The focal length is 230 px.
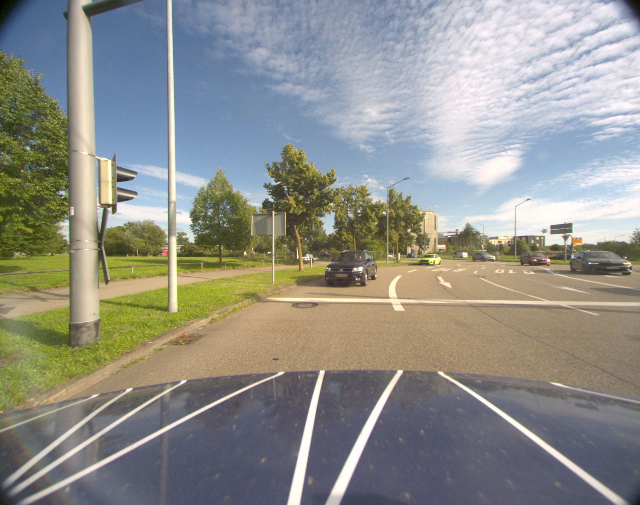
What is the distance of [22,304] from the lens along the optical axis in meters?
7.35

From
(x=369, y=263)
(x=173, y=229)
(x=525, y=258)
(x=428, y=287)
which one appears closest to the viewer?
(x=173, y=229)

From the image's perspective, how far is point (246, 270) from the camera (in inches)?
748

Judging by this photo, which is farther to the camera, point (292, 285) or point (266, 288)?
point (292, 285)

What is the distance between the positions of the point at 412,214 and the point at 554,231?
17.6 m

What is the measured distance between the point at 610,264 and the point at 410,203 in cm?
1900

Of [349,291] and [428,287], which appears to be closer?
[349,291]

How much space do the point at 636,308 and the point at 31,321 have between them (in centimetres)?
1553

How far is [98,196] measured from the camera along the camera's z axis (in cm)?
380

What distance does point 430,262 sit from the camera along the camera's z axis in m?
28.6

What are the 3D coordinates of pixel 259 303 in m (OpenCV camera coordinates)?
(-2.02, 1.70, 7.70)

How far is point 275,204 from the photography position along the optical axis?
1663 cm

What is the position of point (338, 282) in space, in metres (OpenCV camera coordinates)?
(0.85, 1.37, 10.62)

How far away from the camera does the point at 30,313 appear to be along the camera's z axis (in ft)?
21.0

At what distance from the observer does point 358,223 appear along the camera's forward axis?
23213mm

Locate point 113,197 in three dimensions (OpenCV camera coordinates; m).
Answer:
(-3.52, -0.94, 3.98)

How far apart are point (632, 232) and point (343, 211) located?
60535mm

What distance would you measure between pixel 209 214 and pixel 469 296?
18.8 m

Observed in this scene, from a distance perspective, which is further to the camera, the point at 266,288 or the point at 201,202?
the point at 201,202

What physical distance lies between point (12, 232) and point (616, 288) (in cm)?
2495

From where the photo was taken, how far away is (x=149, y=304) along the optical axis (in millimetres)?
7188

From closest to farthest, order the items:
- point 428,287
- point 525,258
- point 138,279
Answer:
point 428,287 → point 138,279 → point 525,258

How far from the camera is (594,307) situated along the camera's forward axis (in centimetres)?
632
